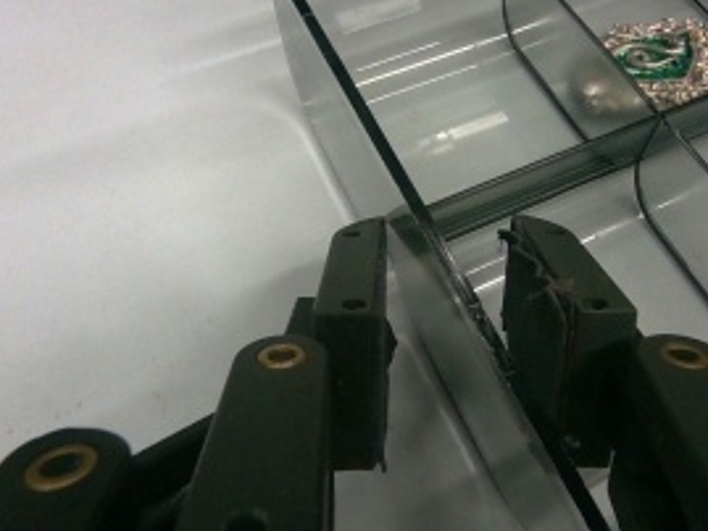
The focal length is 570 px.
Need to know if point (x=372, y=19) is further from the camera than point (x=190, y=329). yes
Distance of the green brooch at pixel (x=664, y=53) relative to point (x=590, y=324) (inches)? 4.1 in
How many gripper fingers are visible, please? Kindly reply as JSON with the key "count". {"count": 2}
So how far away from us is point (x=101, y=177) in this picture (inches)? 5.6 in
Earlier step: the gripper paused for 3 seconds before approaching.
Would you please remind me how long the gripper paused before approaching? 3 seconds
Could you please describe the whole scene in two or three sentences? A dark two-fingered gripper reaches in from the bottom of the view, with its fingers on either side of the wall of a clear, divided container. The container rests on a pale, smooth surface. In one of its compartments at the upper right there is an ornate, silvery piece with a green centre.
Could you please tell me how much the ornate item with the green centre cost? I'm sorry, but its price can't be told from the photo.
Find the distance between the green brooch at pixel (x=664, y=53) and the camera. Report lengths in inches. 5.3 in
